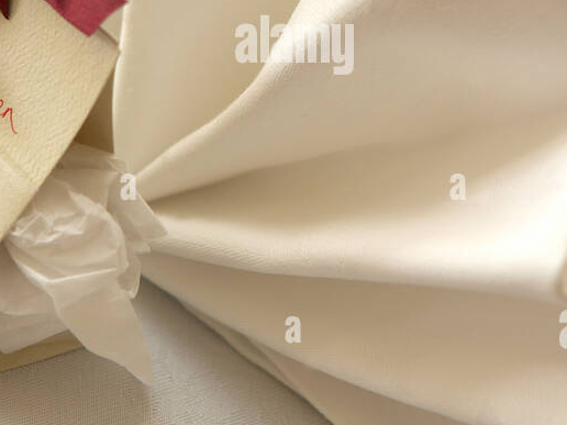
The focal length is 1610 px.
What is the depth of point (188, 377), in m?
0.33
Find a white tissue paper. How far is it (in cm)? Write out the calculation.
Pixel: (70, 265)
Opposite edges: (17, 350), (119, 159)
Size in the image = √((119 - 17)² + (350 - 159)²) = 217 px
Physical size ≈ 4.1 cm
Depth = focal length · physical size / size in the image = 1610 · 4.1 / 217 = 30.4 cm
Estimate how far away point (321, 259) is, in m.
0.31
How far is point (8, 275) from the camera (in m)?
0.31
